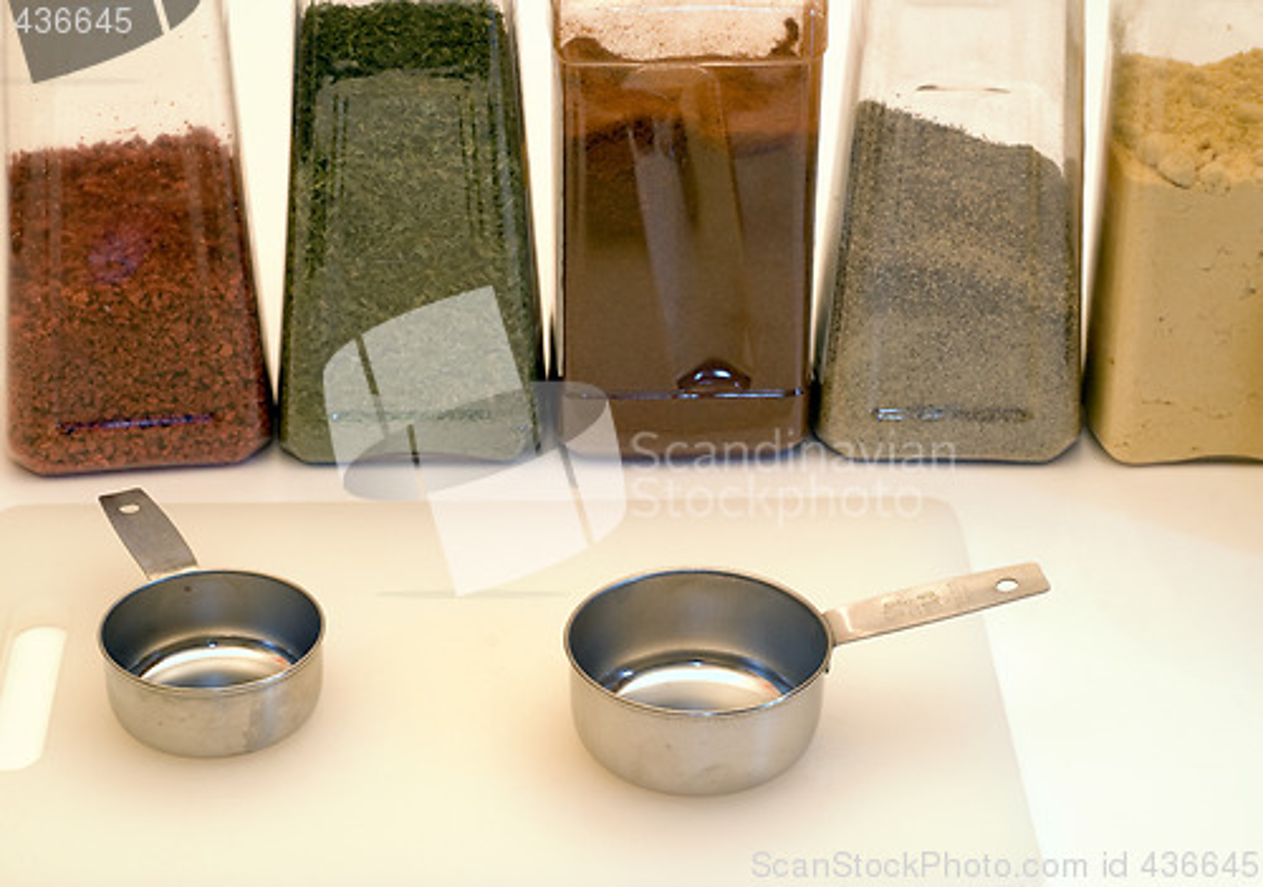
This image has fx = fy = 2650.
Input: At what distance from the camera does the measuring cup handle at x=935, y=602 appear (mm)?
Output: 689mm
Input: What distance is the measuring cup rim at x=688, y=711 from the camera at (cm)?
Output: 66cm
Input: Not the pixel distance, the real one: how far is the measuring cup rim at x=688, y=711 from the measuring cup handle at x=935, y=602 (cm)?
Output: 7cm
